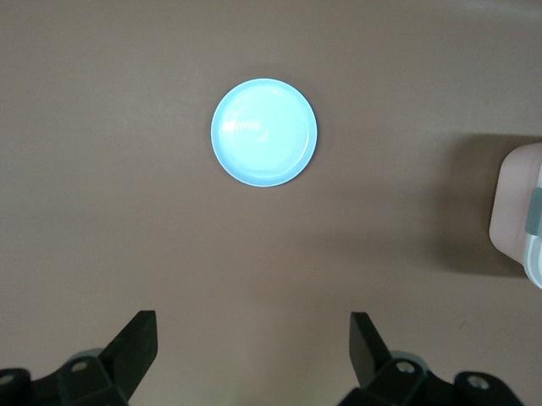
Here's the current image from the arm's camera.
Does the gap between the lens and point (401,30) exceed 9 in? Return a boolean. true
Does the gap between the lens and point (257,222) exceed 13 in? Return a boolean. true
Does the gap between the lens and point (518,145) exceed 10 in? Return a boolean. true
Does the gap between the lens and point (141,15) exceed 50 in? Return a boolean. false
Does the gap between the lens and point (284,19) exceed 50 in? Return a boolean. false
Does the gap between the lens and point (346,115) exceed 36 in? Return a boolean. false
